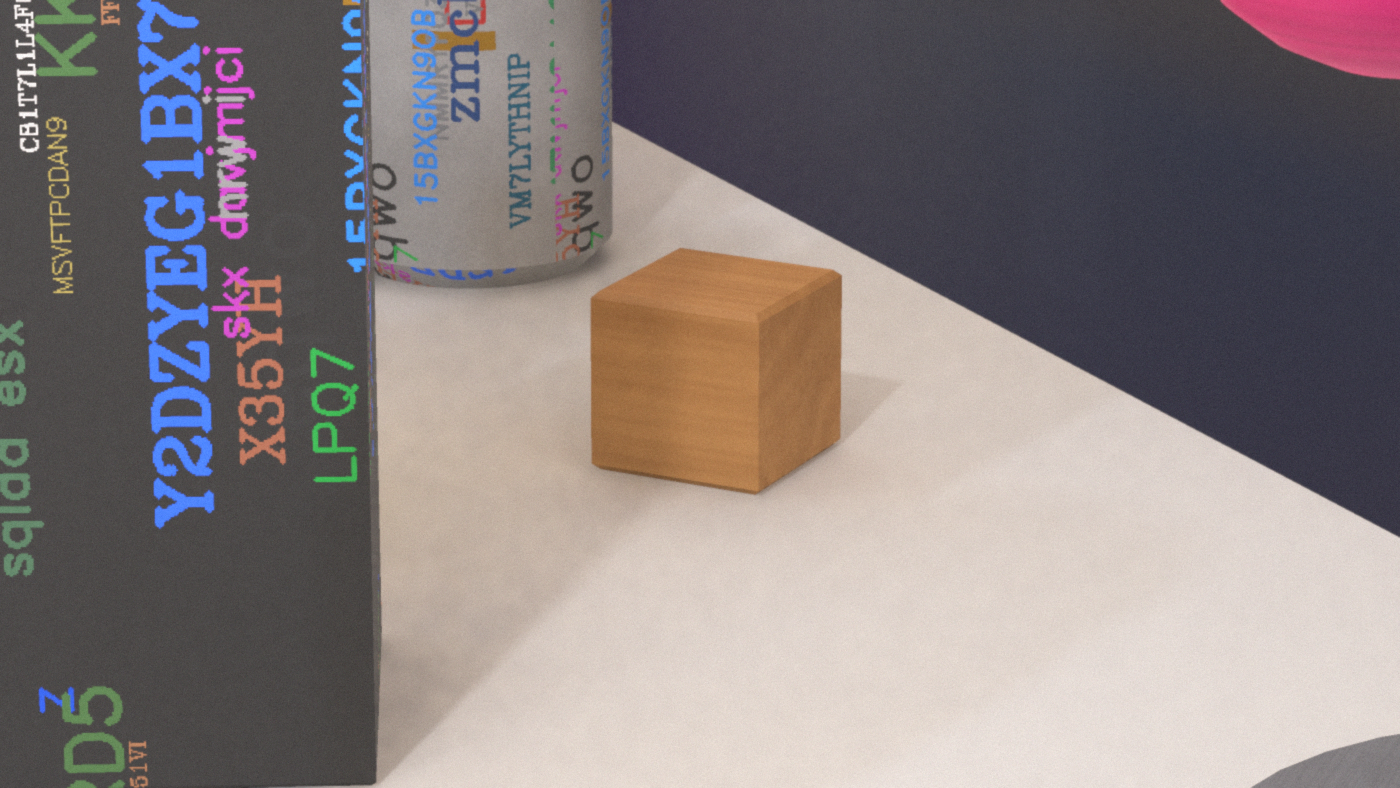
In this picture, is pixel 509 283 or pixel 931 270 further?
pixel 931 270

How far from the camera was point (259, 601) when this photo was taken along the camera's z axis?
0.793 metres

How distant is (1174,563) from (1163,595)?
0.018 metres

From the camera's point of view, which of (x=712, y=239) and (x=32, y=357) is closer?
(x=32, y=357)

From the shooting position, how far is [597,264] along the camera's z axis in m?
1.097

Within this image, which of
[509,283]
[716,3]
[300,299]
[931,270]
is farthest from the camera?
[716,3]

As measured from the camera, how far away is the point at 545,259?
107.6 centimetres

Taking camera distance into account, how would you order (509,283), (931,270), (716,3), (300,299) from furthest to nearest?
(716,3) → (931,270) → (509,283) → (300,299)

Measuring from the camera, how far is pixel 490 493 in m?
0.946

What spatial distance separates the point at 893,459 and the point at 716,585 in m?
0.081

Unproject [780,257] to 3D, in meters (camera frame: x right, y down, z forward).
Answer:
(0.018, -0.031, 1.103)

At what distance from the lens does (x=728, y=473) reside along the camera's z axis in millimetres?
945

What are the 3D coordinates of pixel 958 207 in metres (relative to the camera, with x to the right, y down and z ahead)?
(0.070, -0.050, 1.314)

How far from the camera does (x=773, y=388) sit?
3.092 ft

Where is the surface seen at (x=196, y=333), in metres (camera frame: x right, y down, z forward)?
(-0.080, -0.010, 0.778)

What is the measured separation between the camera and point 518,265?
107.3 centimetres

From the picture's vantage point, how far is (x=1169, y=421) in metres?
0.989

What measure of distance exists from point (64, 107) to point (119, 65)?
0.011 m

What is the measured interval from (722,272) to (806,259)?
0.467ft

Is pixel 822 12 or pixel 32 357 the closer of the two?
pixel 32 357

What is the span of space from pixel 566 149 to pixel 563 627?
219 millimetres

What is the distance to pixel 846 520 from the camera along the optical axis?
931 mm

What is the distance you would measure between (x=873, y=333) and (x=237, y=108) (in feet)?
0.991
